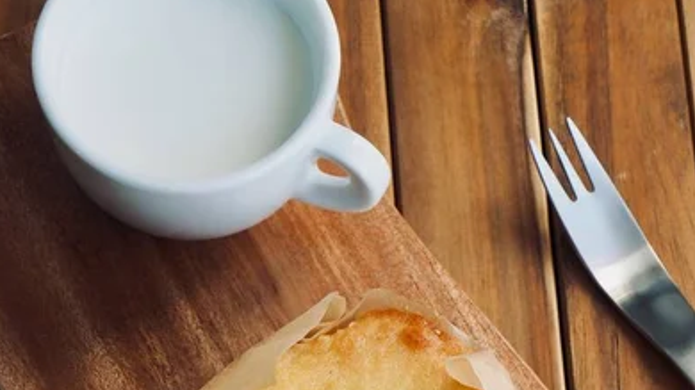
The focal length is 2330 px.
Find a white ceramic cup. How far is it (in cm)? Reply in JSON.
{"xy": [239, 184], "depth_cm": 64.8}
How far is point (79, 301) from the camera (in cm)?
69.9
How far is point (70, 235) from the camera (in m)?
0.70
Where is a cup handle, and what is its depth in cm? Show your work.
Position in the image: (357, 170)
Edge pixels: (318, 203), (371, 145)
Span in the image = √((371 − 318)² + (203 − 145)²) = 79 px
True span ≈ 2.3 cm
Depth = focal length × true span / span in the image = 2330 × 2.3 / 79 = 67.8 cm
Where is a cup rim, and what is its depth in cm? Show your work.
Position in the image: (148, 178)
Edge pixels: (31, 65), (337, 68)
Span in the image = √((337 − 31)² + (68 − 65)²) = 306 px
True span ≈ 8.6 cm
Depth = focal length × true span / span in the image = 2330 × 8.6 / 306 = 65.5 cm
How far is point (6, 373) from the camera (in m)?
0.69
